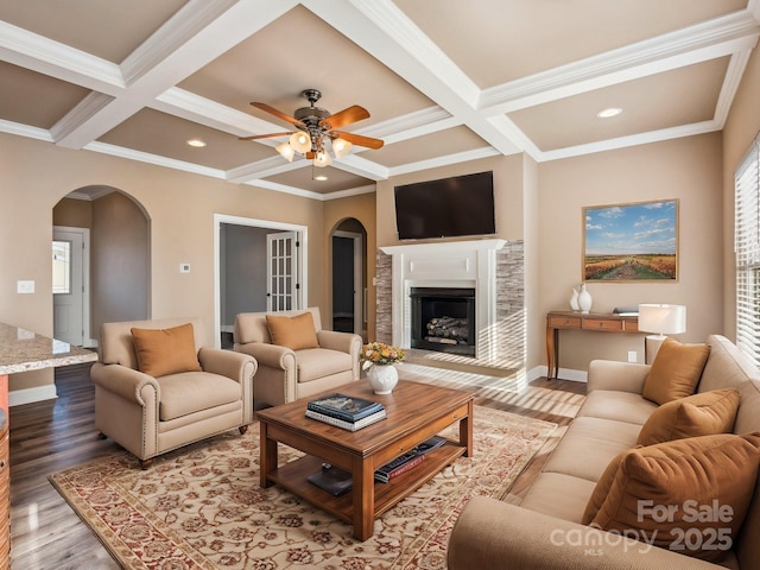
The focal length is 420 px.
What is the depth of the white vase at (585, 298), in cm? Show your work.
Edges: (585, 283), (585, 313)
Real span ≈ 32.8 cm
Span in pixels = 313 - 283 = 30 px
Depth = focal length * real span / span in pixels = 420 * 32.8 / 30 = 459.2 cm
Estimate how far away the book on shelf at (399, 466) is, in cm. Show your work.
Edges: (375, 481), (421, 452)
Real span ≈ 30.6 cm
Span in pixels = sqrt((421 - 375)^2 + (481 - 452)^2) = 54 px
Depth = focal length * real span / span in pixels = 420 * 30.6 / 54 = 238.0 cm
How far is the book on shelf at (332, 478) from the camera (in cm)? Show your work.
Edges: (315, 472), (350, 490)
Real span ≈ 21.2 cm
Span in pixels = sqrt((350 - 315)^2 + (490 - 472)^2) = 39 px
Depth = focal length * real span / span in pixels = 420 * 21.2 / 39 = 228.3 cm
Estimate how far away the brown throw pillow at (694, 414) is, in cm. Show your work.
Edges: (642, 425), (738, 411)
Real span ≈ 31.7 cm
Span in pixels = sqrt((738 - 642)^2 + (425 - 411)^2) = 97 px
Depth = focal length * real span / span in pixels = 420 * 31.7 / 97 = 137.3 cm
